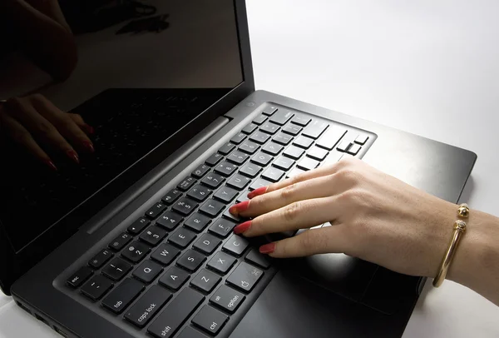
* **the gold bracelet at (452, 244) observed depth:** 0.50m.
